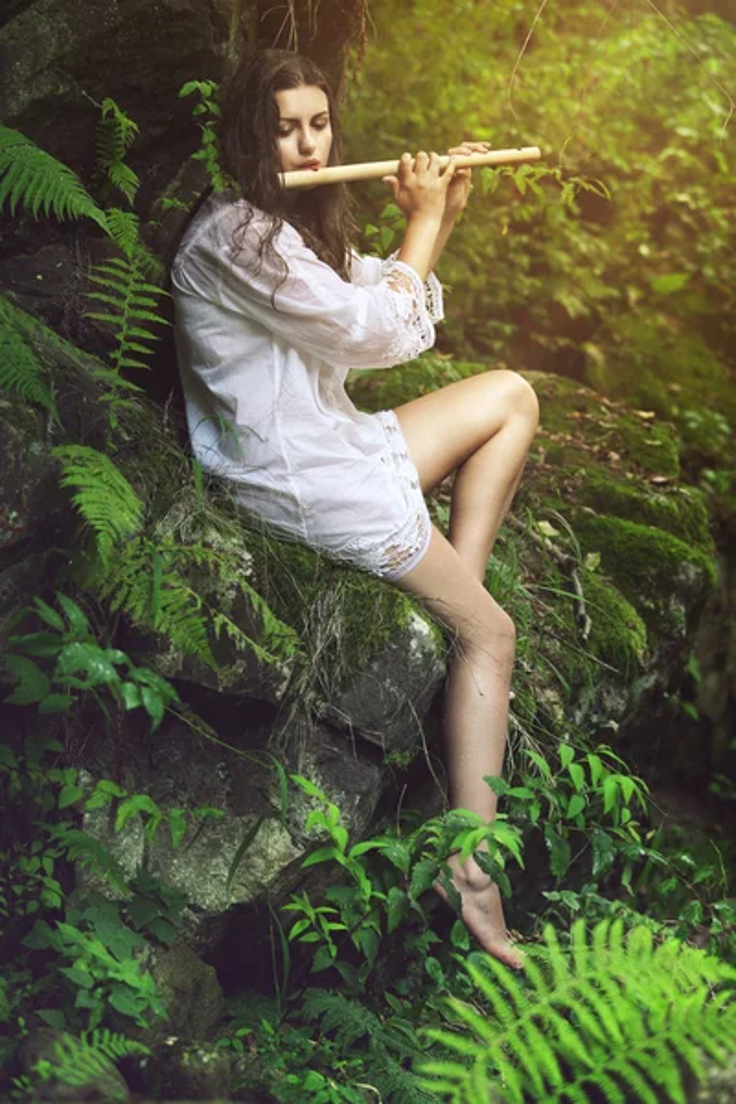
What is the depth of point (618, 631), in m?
4.25
